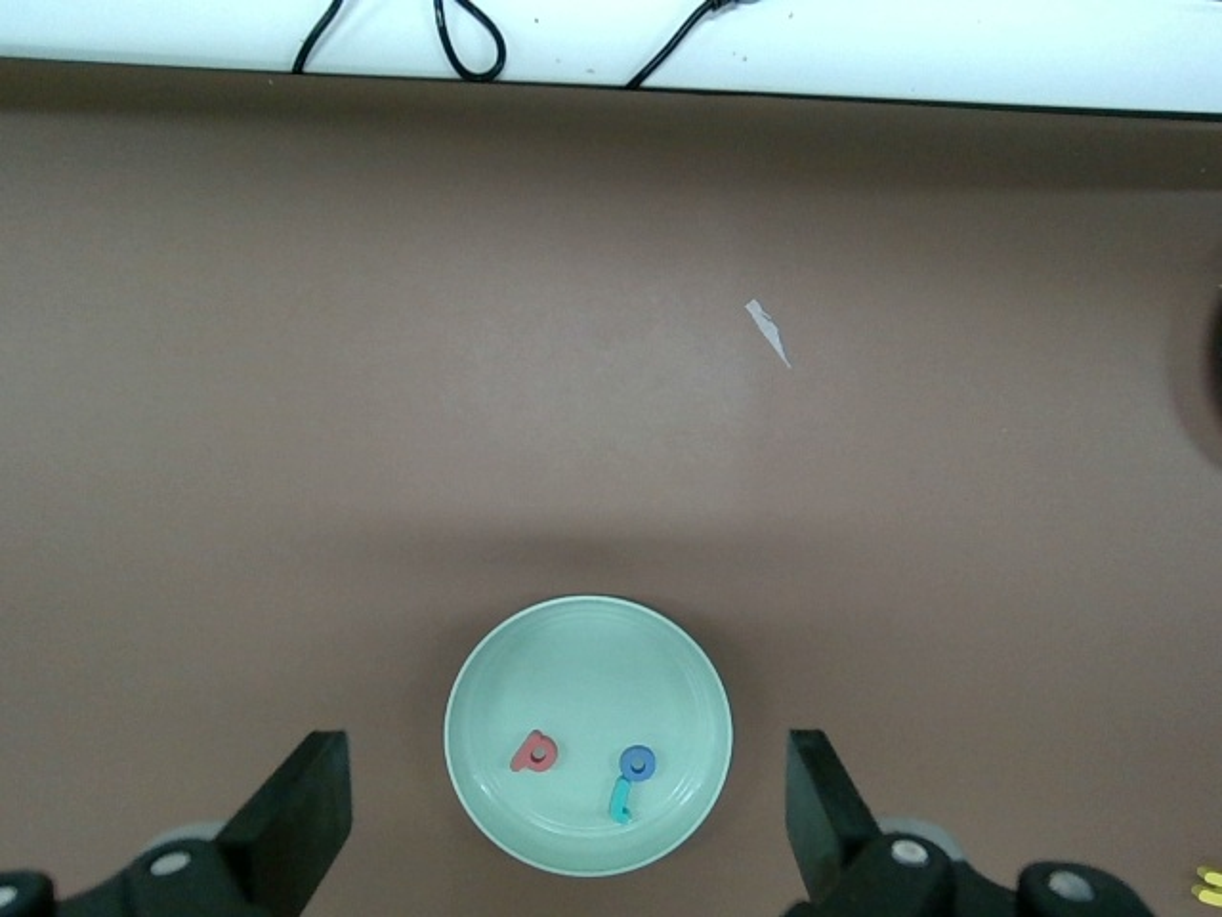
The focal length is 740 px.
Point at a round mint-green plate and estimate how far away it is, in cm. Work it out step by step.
Pixel: (596, 673)
Endpoints: (445, 736), (732, 736)
Span in the image = 732 - 445 = 287 px
Real span ≈ 19.7 cm
Depth = focal length · real span / span in the image = 740 · 19.7 / 287 = 50.8 cm
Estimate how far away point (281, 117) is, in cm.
51.3
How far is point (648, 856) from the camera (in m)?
0.507
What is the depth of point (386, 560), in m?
0.526
